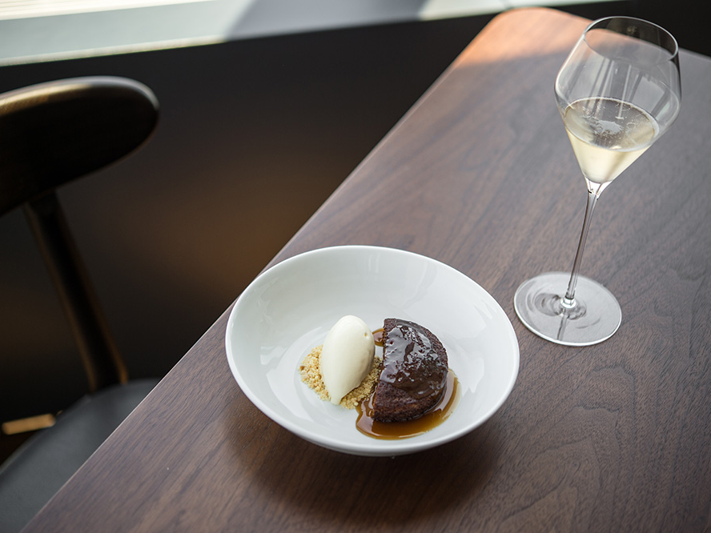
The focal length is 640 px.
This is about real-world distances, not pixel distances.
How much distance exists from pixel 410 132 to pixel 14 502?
71 centimetres

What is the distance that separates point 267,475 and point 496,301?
26cm

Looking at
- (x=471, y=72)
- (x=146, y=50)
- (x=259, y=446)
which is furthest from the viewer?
(x=146, y=50)

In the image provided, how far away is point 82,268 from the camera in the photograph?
936mm

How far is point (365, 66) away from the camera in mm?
1594

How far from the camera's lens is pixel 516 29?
3.60 ft

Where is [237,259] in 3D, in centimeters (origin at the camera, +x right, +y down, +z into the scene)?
(-32, -2, 173)

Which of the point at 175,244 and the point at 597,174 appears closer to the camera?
the point at 597,174

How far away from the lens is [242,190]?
1641 mm

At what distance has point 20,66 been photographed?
1310 mm

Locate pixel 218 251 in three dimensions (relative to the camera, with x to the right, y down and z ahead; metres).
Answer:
(-0.36, -0.04, 1.70)

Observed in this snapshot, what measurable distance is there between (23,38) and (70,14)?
0.45 feet

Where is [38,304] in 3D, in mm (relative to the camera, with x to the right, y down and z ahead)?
(-737, 88, 1497)

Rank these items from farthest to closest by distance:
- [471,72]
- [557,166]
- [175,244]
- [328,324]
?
[175,244], [471,72], [557,166], [328,324]

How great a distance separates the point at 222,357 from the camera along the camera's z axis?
590mm

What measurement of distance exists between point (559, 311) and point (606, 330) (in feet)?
0.16

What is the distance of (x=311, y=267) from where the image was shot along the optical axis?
0.63 meters

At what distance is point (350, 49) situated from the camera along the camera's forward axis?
1.55 metres

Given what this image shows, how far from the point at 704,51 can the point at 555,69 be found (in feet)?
4.36

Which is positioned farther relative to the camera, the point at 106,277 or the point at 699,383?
the point at 106,277

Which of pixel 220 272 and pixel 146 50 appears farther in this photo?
pixel 220 272

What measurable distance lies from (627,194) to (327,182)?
103cm

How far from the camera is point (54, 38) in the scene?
53.8 inches
